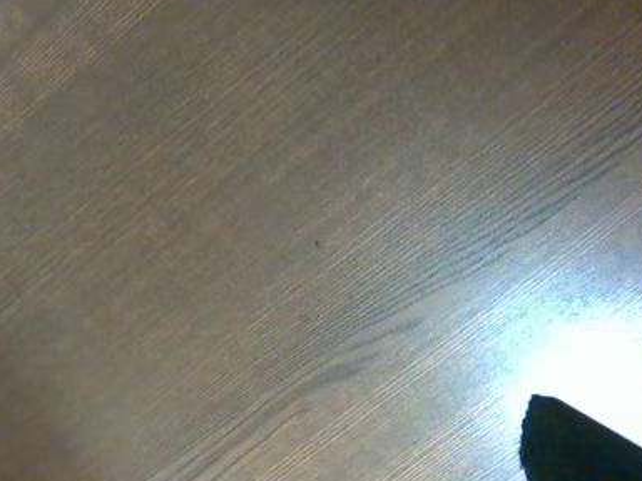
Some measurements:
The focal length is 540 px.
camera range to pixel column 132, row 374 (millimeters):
356
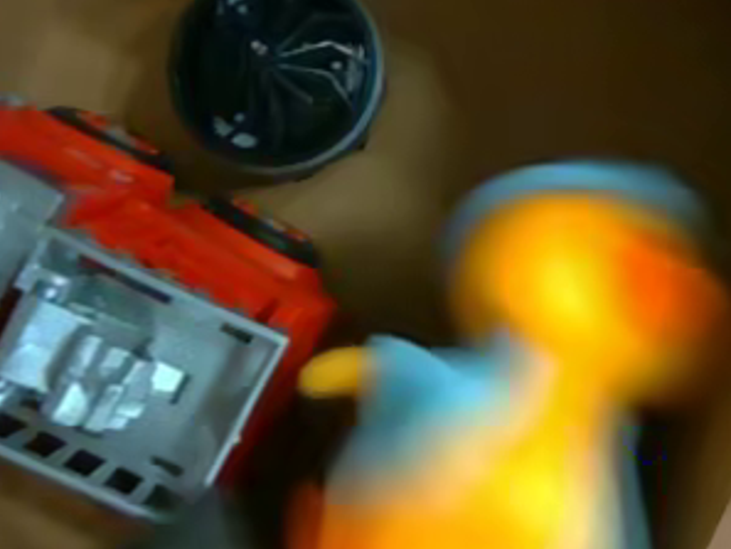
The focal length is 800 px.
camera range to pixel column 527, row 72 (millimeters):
213
